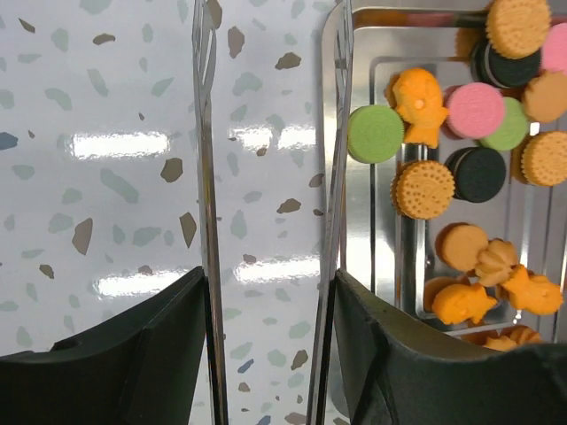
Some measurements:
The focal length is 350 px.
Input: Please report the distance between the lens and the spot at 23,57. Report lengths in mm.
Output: 222mm
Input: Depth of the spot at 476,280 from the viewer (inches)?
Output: 12.4in
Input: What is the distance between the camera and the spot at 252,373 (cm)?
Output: 29.1cm
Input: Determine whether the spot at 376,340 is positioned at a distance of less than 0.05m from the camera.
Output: nope
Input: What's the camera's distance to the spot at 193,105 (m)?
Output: 0.246m
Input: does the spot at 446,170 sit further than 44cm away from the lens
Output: nope
